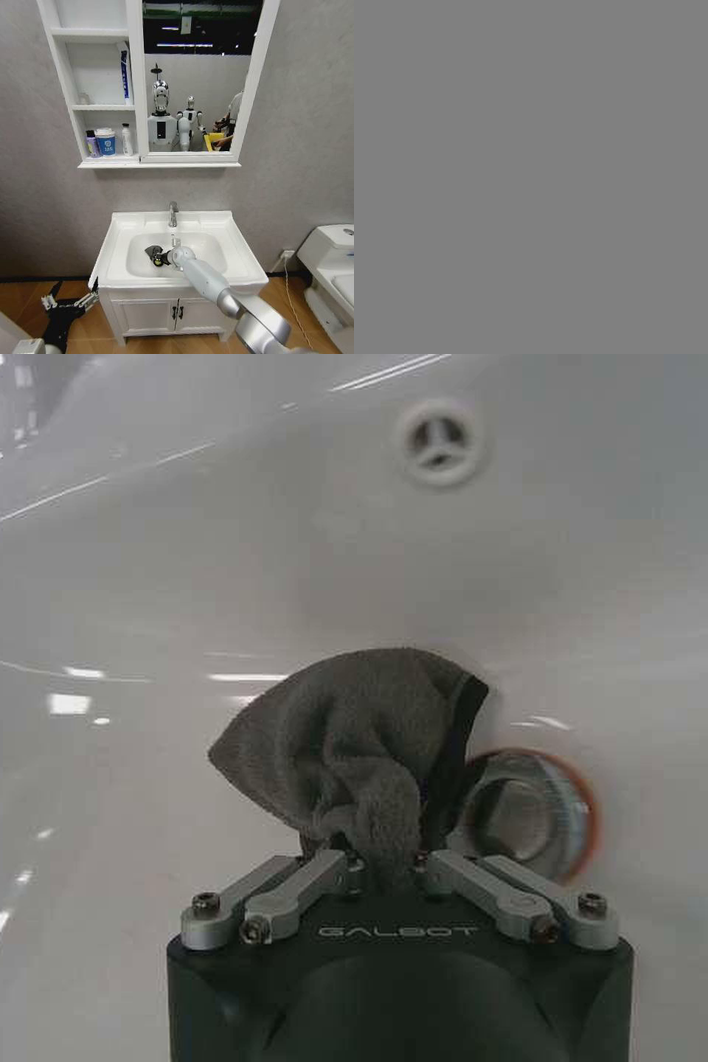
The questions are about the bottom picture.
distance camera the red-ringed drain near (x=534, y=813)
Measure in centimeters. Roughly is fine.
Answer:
Depth: 22 cm.
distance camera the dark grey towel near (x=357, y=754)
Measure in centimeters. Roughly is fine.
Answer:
Depth: 20 cm.
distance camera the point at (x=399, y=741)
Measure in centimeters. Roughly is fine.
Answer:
Depth: 21 cm.
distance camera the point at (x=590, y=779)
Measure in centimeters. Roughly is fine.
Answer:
Depth: 21 cm.
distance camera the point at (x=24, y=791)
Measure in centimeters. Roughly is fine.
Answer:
Depth: 29 cm.
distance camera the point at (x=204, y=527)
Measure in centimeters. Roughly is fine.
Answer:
Depth: 23 cm.
